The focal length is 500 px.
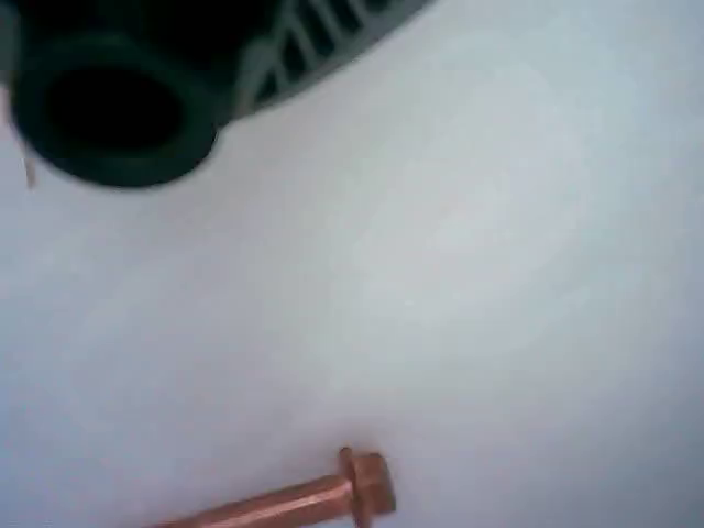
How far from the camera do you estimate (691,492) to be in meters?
0.195

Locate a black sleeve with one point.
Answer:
[110,117]
